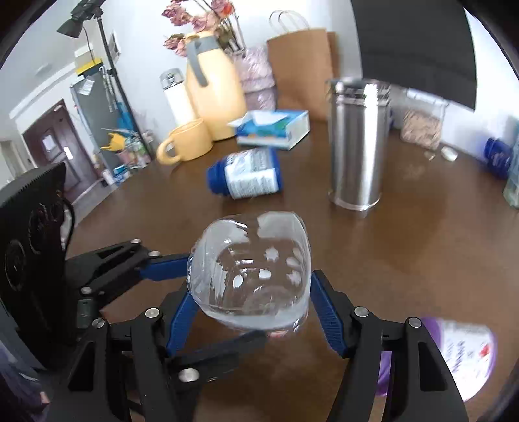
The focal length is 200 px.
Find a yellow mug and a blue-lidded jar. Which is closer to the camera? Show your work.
Yellow mug: pixel (191, 140), depth ~ 41.3 cm
Blue-lidded jar: pixel (249, 173), depth ~ 24.0 cm
Comparison: 24.0 < 41.3
Closer to the camera: blue-lidded jar
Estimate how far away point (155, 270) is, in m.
0.129
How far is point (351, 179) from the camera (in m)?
0.187
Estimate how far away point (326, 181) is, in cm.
27.4
